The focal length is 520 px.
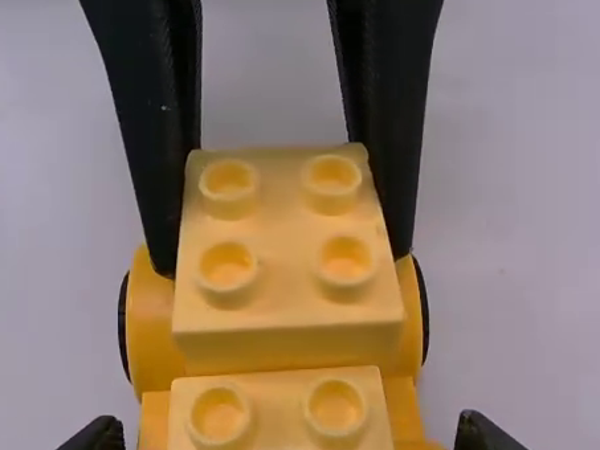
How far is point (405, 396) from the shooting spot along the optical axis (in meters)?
0.093

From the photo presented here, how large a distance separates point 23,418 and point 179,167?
0.073 m

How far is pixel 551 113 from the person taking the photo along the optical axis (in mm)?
184

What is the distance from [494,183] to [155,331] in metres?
0.114

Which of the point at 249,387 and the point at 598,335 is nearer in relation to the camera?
the point at 249,387

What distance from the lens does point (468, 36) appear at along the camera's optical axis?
217 mm

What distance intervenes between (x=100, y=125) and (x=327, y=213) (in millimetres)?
125

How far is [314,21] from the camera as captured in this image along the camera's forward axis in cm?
22.5

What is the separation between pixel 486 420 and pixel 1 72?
21.0 centimetres

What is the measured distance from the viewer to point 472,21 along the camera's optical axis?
0.736 feet

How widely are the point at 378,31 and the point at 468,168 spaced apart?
94 millimetres

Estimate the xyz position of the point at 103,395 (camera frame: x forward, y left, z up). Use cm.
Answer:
(11.6, 4.5, -3.9)

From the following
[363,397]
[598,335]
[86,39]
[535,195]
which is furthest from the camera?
[86,39]

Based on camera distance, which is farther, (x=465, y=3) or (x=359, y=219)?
(x=465, y=3)

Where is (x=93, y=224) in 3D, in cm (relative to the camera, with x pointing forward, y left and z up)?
(15.0, 6.0, 0.0)

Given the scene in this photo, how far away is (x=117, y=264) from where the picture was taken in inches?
5.53

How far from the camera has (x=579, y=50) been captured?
20.9 centimetres

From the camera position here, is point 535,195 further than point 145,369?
Yes

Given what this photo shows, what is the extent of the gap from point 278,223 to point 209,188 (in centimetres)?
1.3

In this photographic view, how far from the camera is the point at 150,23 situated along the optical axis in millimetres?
77

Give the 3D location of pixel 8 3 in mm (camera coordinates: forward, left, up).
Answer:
(240, 135, 102)

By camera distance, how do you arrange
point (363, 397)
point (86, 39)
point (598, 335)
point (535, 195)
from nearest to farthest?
point (363, 397) < point (598, 335) < point (535, 195) < point (86, 39)

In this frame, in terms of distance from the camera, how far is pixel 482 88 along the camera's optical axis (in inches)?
7.60
